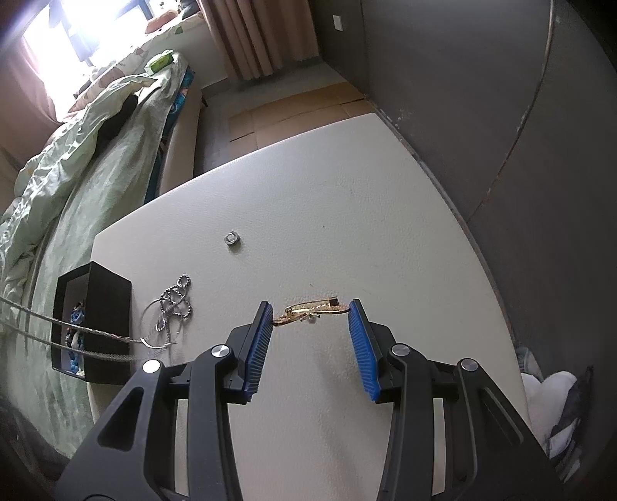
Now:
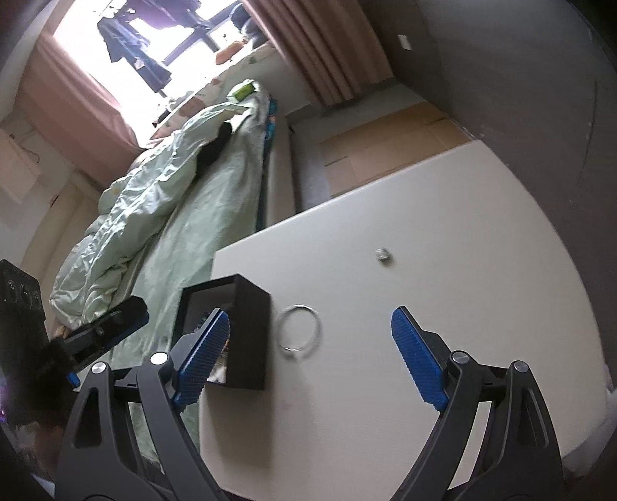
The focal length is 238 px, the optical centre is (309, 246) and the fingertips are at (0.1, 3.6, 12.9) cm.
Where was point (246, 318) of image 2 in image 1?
[100, 310]
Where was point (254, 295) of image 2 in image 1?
[109, 285]
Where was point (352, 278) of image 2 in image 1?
[199, 266]
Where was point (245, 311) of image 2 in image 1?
[98, 303]
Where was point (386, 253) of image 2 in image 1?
[235, 237]
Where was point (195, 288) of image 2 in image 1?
[67, 277]
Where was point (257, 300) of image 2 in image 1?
[112, 290]
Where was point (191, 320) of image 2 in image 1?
[66, 313]
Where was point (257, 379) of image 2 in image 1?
[119, 373]
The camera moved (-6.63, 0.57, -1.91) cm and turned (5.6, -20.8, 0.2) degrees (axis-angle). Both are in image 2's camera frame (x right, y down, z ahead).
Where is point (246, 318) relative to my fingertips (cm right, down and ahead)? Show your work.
Match in image 1: (100, 310)
Lens distortion: too large to triangulate
Depth by eye ≈ 22.8 cm
Right of the camera ≈ -6.3 cm
Down from the camera ≈ 7.3 cm
Offset = (right, down, depth) − fingertips = (-6.3, 7.3, 22.8) − (0.1, 3.6, 12.9) = (-6.4, 3.7, 9.9) cm
Between the fingers? no
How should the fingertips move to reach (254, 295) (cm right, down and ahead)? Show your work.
Match in image 1: (109, 285)
Lens distortion: too large to triangulate
Depth by eye ≈ 24.9 cm
Right of the camera ≈ -6.0 cm
Down from the camera ≈ 5.3 cm
Offset = (right, down, depth) − fingertips = (-6.0, 5.3, 24.9) − (0.1, 3.6, 12.9) = (-6.1, 1.7, 12.0) cm
Between the fingers? no
